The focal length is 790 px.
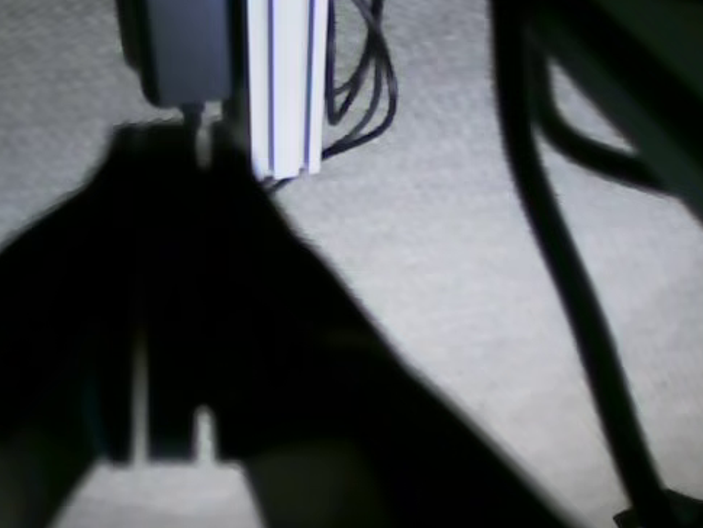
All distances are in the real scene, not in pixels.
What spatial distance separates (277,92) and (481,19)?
0.201 m

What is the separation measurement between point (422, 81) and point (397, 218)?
157mm

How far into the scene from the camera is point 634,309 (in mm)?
1064

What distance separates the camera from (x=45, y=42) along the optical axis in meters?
0.569

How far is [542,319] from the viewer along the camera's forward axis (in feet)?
3.367

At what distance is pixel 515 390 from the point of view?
1.121 meters

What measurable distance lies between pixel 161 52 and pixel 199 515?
73.7cm

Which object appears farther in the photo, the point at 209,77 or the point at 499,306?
the point at 499,306

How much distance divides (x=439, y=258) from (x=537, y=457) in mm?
499

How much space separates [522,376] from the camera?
1.103 m

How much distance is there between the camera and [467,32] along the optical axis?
0.715m

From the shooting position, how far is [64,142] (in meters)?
0.634

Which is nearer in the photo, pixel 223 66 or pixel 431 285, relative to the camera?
pixel 223 66

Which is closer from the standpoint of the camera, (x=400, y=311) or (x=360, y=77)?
(x=360, y=77)

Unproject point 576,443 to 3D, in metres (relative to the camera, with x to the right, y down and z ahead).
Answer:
(0.317, 0.262, 1.263)

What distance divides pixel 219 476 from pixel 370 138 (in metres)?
0.529

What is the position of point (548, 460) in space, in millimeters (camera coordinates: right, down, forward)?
(283, 293, 1280)

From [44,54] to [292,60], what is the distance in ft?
0.633

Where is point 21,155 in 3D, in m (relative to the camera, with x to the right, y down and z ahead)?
(-0.280, -0.092, 0.630)

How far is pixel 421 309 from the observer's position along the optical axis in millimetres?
951

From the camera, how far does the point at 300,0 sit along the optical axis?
1.895ft
